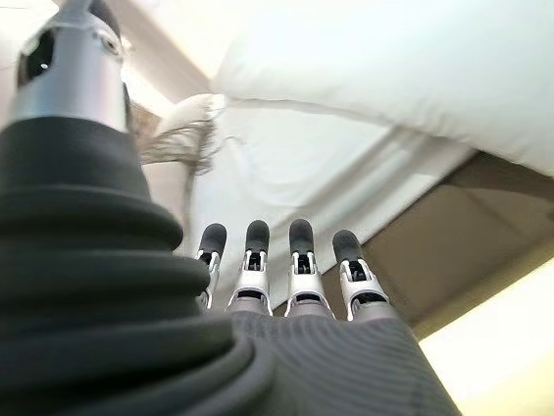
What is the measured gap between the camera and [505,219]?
1.793 ft

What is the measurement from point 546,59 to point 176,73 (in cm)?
284.5

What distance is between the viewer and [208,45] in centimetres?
285.8

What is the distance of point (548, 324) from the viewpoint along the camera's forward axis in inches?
24.21

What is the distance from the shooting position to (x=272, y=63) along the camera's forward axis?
0.923 metres

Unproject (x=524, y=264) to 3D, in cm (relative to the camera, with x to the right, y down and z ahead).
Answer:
(38.4, 8.4, 53.3)

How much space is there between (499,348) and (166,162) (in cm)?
110.3

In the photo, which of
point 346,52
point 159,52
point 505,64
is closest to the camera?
point 505,64

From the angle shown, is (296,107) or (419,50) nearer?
(419,50)

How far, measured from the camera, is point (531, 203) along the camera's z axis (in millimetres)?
533

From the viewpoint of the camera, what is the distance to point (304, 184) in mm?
663

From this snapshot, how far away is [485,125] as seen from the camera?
48.3 centimetres

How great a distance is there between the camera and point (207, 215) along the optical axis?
87.2 centimetres

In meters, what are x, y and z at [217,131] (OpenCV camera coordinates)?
(-0.273, -0.349, 1.357)

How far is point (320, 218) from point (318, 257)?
0.095 m

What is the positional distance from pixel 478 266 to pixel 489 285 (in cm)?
3.5

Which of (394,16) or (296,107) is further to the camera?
(296,107)

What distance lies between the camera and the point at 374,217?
0.669m

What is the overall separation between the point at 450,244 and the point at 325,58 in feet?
1.543

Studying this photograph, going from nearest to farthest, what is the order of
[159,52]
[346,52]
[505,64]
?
[505,64] < [346,52] < [159,52]

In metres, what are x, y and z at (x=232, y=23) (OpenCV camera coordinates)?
(-0.419, -1.755, 2.779)

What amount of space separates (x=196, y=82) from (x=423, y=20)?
266.7 cm

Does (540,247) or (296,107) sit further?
(296,107)
